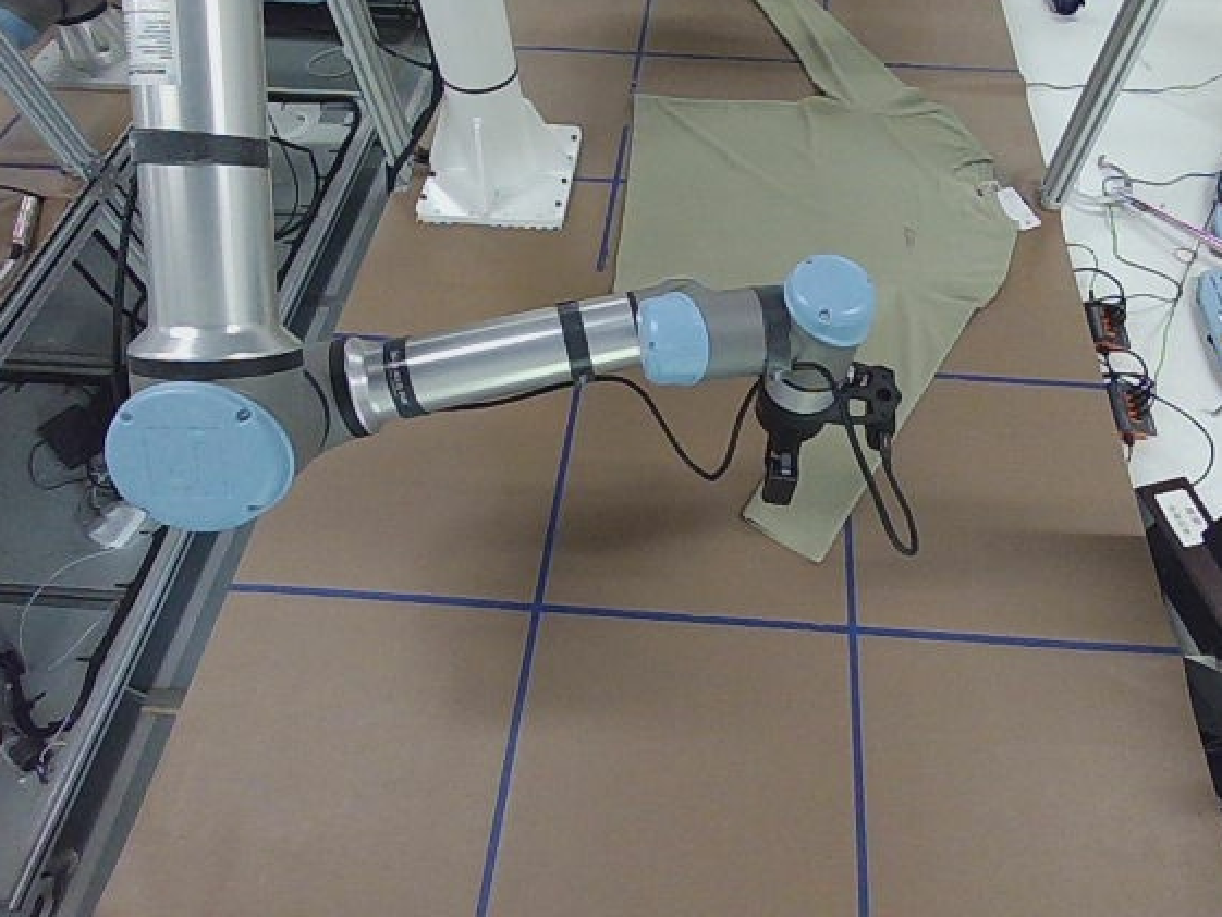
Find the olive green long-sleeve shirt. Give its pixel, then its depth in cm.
(872, 168), 150.0 cm
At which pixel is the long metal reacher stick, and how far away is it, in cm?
(1118, 184), 162.5 cm
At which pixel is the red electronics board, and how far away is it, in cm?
(1105, 319), 137.6 cm
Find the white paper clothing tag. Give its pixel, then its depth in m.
(1013, 203), 1.436 m
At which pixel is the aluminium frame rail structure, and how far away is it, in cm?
(101, 617), 172.7 cm
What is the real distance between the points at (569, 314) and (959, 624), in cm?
63.2
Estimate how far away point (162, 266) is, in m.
0.564
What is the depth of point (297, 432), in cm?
61.8
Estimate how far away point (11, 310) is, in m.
1.367
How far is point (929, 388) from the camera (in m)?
1.215
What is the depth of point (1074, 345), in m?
1.263
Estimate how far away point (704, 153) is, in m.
1.517
